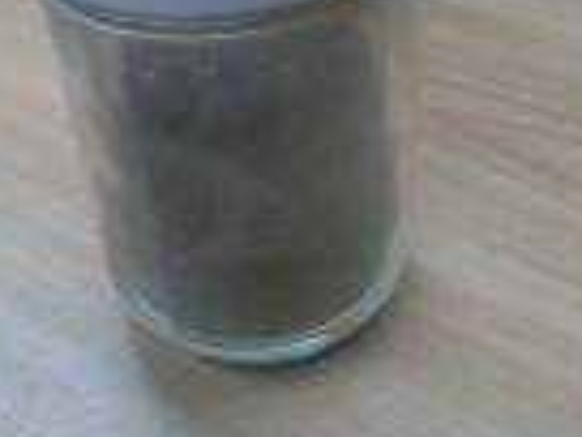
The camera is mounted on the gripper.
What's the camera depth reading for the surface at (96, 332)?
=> 18.0 cm
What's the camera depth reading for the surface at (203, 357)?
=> 17.4 cm
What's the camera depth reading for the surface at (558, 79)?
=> 23.0 cm
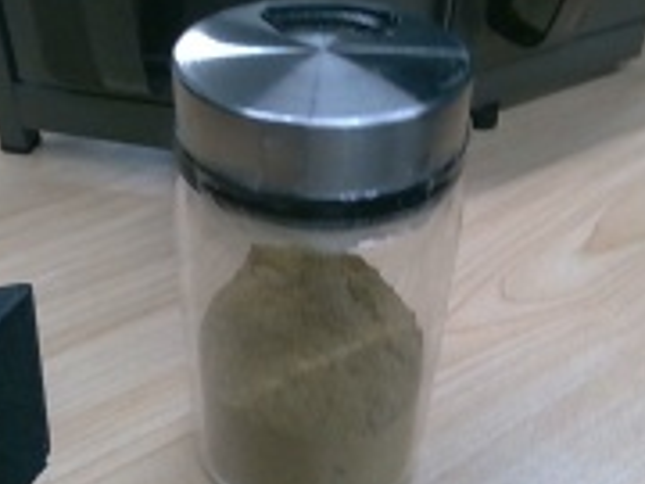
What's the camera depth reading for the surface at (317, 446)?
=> 15.6 cm
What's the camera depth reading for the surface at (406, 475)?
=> 18.2 cm
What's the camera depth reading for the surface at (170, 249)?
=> 25.4 cm
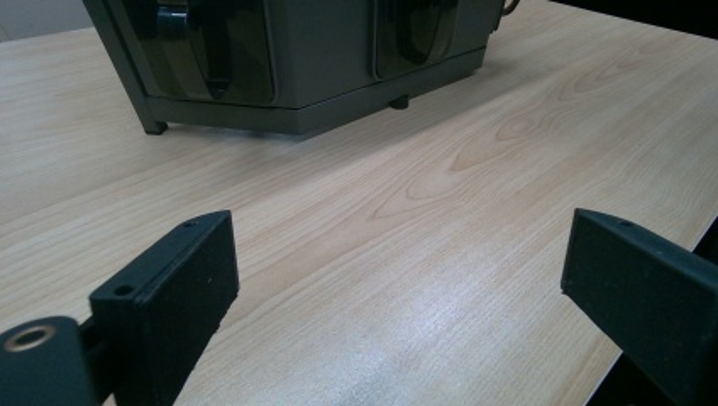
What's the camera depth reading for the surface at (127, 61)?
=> 22.0 cm
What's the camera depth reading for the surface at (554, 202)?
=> 21.9 cm
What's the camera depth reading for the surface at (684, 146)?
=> 26.4 cm
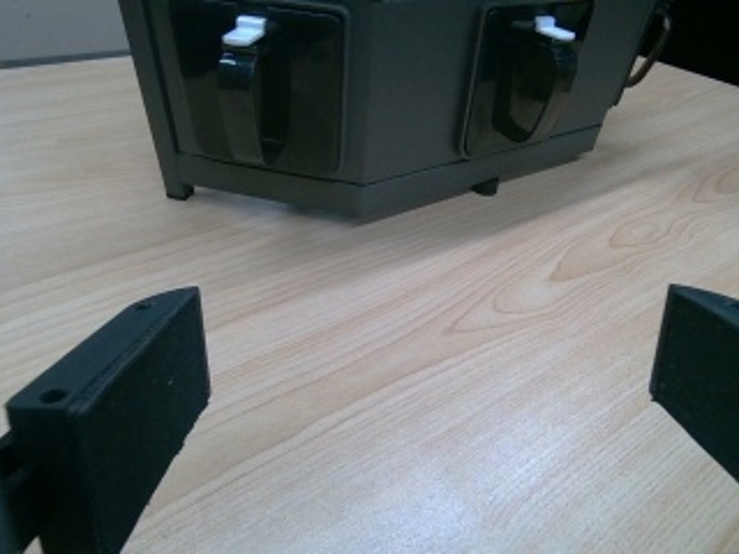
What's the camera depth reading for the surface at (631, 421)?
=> 18.8 cm
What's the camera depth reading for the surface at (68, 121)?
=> 36.5 cm
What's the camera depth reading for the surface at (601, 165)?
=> 35.8 cm
